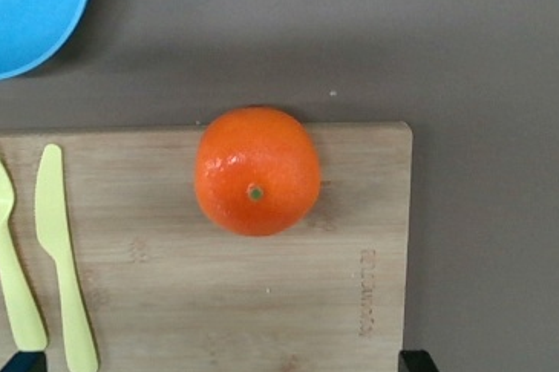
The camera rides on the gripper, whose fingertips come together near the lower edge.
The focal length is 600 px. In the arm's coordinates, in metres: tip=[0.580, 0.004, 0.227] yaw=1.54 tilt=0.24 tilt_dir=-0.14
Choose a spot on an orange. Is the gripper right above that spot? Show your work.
Orange: at (259, 175)
Where the gripper would land: (250, 156)
Gap right in the picture ≈ 0.005 m
Gap up in the picture ≈ -0.010 m
Picture right, in the arm's axes = (cos(yaw), sin(yaw)) = (cos(1.54), sin(1.54)) = (0.031, 1.000)
Picture up, in the arm's axes = (-sin(yaw), cos(yaw)) = (-1.000, 0.031)
Move = gap right × picture right + gap up × picture up = 0.005 × (0.031, 1.000) + (-0.010) × (-1.000, 0.031) = (0.010, 0.005) m
New position = tip + move = (0.580, 0.004) + (0.010, 0.005) = (0.590, 0.009) m
Length of the move = √(0.010² + 0.005²) = 0.011 m
Lined up (within 0.02 m)? 0.011 < 0.02, so yes
